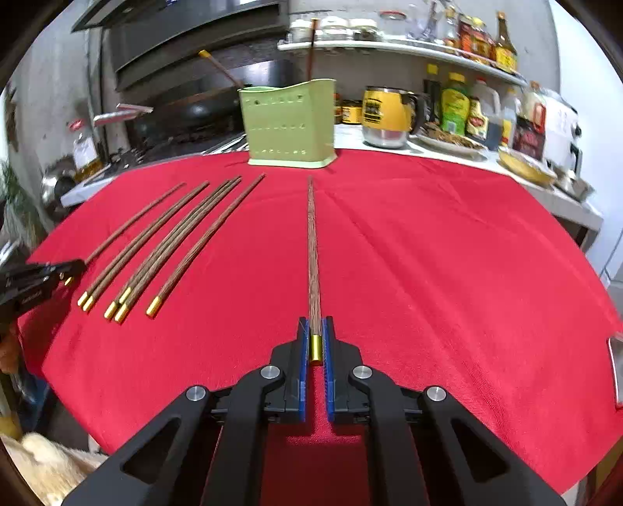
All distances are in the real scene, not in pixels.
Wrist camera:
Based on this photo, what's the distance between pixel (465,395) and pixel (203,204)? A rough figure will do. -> 30cm.
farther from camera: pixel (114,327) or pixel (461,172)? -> Pixel (461,172).
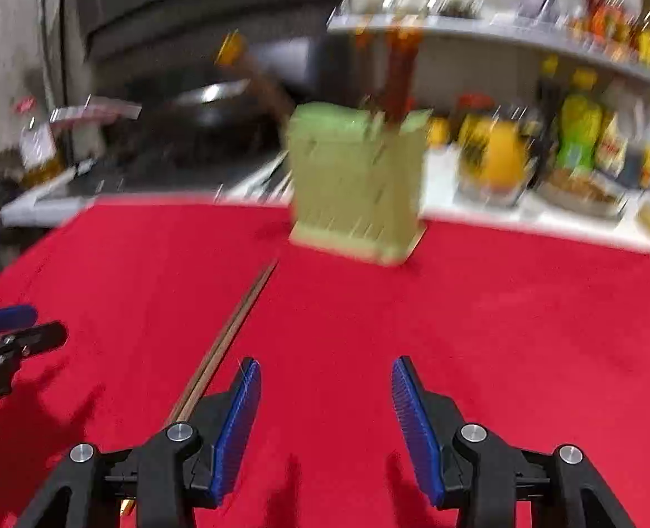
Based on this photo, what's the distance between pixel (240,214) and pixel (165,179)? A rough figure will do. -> 29cm.
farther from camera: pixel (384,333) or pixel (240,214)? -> Pixel (240,214).
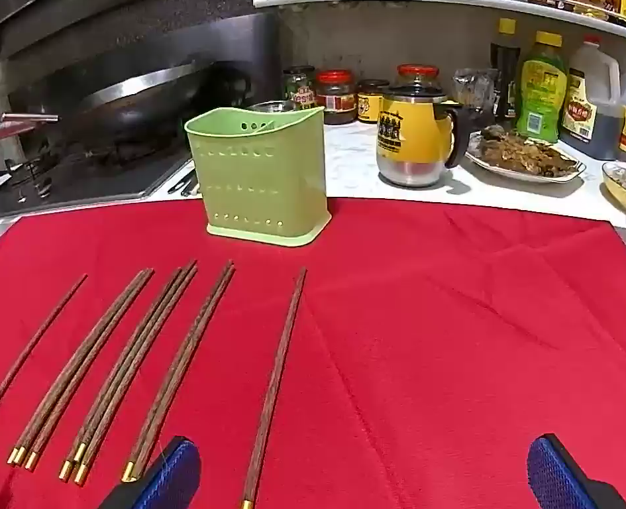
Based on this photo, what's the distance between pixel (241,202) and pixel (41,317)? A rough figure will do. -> 27cm.
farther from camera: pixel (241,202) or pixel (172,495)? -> Pixel (241,202).
